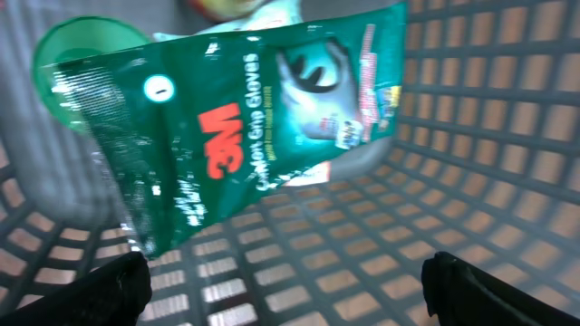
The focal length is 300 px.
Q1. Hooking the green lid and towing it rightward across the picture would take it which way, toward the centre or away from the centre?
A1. toward the centre

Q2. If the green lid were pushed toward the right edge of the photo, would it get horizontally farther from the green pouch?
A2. no

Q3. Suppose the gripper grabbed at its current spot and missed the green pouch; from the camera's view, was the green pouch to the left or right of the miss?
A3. left

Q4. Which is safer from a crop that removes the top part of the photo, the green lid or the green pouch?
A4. the green pouch

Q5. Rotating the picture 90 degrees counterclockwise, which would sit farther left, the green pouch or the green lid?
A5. the green lid

